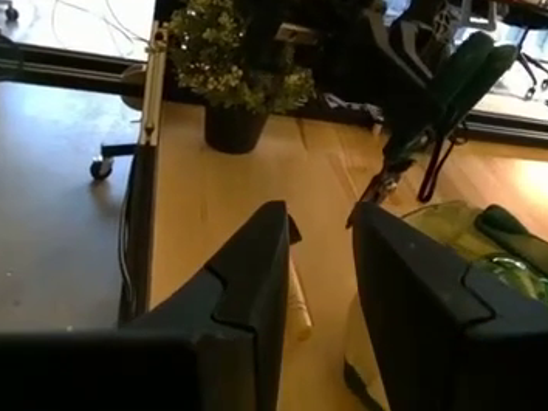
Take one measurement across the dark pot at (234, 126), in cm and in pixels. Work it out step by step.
True size ≈ 6.5 cm
Opposite edges: (205, 129), (260, 133)
Size in pixels = √((260 - 205)² + (133 - 129)²) = 55 px
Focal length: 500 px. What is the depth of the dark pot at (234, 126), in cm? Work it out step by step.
Distance = focal length · true size / size in pixels = 500 · 6.5 / 55 = 59.1 cm
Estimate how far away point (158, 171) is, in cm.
53.2
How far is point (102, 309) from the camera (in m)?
1.287
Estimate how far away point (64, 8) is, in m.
2.836
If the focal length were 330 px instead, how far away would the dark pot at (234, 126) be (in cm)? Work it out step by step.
Distance = focal length · true size / size in pixels = 330 · 6.5 / 55 = 39.0 cm
